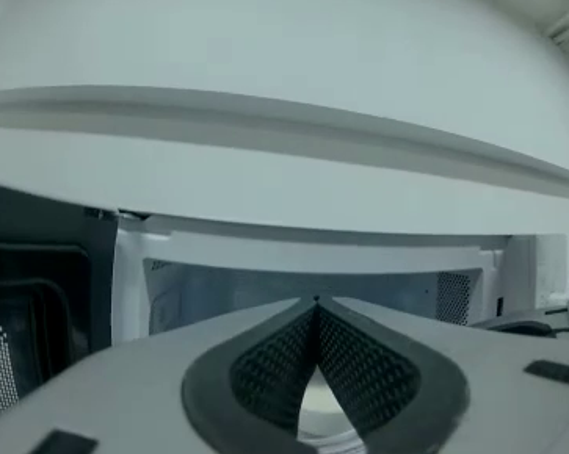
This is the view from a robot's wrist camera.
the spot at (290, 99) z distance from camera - 73 cm
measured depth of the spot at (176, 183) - 84 cm
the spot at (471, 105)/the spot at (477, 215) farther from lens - the spot at (477, 215)
